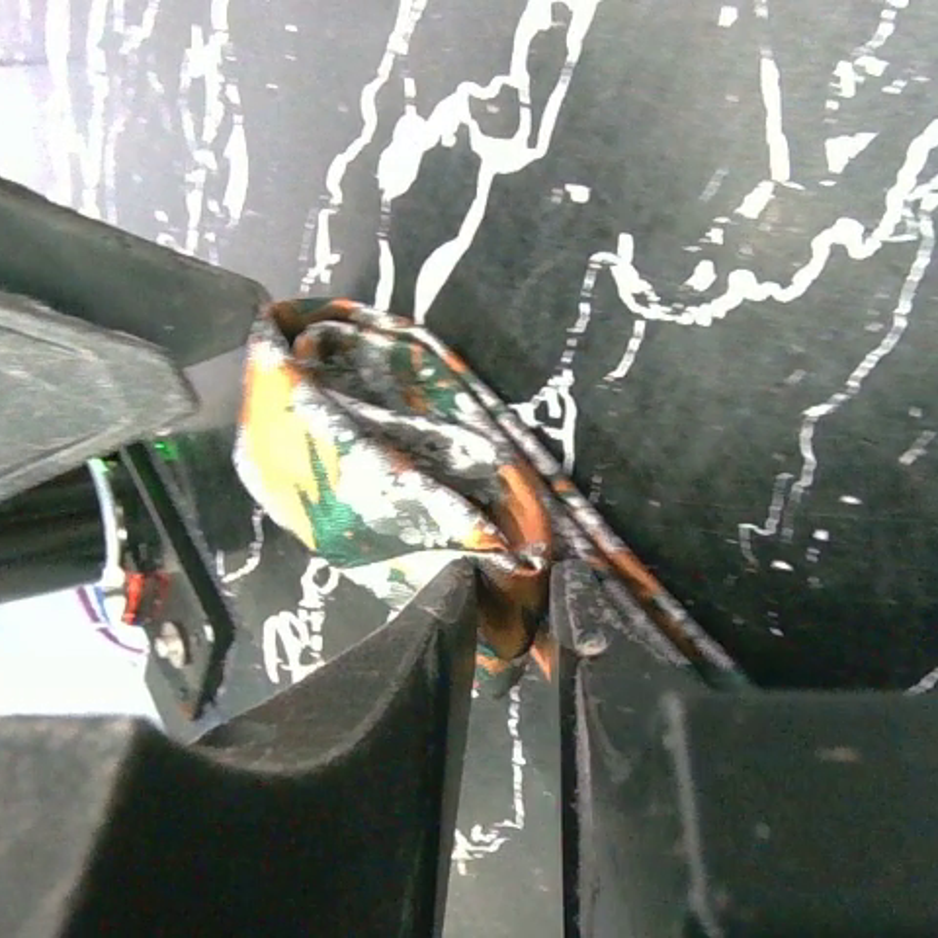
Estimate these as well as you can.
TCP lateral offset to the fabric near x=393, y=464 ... left by 2.0 centimetres
